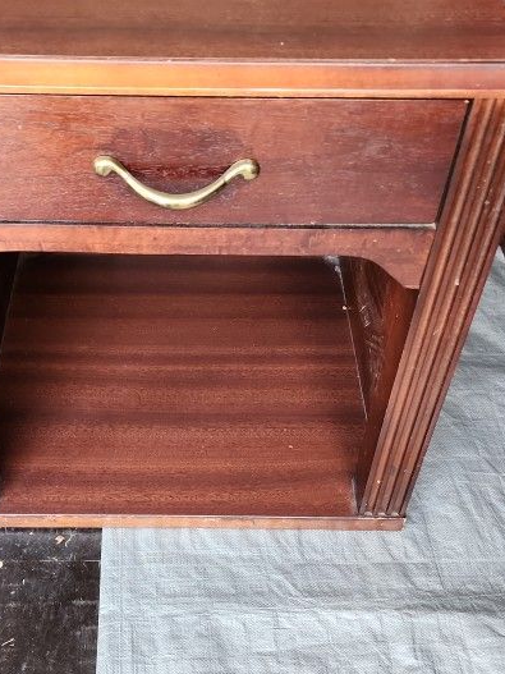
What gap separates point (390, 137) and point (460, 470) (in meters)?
0.49

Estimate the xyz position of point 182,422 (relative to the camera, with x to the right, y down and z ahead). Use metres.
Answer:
(-0.08, 0.09, 1.02)

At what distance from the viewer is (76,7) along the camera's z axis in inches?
26.6

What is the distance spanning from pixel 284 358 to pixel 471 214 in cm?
41

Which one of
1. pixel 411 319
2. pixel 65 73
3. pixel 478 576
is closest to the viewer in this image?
pixel 65 73

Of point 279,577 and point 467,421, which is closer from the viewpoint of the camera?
point 279,577

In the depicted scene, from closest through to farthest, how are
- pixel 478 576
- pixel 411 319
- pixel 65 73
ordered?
pixel 65 73, pixel 411 319, pixel 478 576

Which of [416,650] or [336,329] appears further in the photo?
[336,329]

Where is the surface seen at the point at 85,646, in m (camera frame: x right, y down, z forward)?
(-0.16, 0.29, 0.85)

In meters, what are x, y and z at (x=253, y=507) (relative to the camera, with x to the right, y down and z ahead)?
(0.00, 0.17, 0.95)

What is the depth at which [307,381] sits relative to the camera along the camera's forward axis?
1077mm

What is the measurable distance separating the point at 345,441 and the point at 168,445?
0.19 m

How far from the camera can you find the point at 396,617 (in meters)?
0.90

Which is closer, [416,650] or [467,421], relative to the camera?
[416,650]

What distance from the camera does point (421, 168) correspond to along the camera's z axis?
0.70 meters

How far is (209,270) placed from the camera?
3.91ft

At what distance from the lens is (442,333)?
0.81m

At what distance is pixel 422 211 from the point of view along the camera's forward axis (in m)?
0.72

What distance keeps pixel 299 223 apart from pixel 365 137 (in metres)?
0.08

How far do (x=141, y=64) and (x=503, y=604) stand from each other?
62 centimetres

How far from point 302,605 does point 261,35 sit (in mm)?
525

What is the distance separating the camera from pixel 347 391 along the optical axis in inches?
42.2

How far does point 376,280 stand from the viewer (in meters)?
1.06
